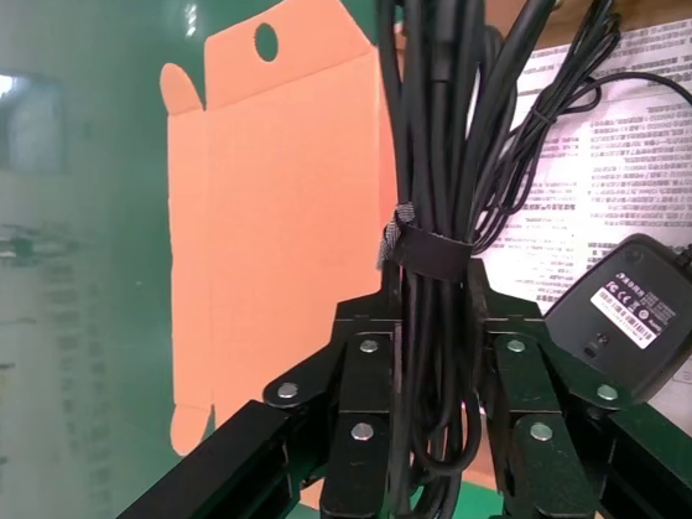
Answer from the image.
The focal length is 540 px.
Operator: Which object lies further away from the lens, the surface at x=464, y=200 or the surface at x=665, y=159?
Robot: the surface at x=665, y=159
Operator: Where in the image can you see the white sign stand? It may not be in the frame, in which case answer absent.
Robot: absent
